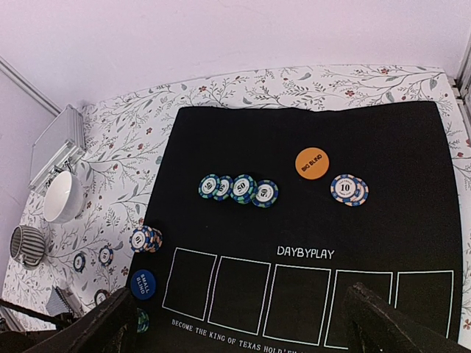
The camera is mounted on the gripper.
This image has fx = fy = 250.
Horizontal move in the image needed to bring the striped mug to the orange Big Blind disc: right.
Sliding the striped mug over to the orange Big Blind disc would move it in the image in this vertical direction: up.
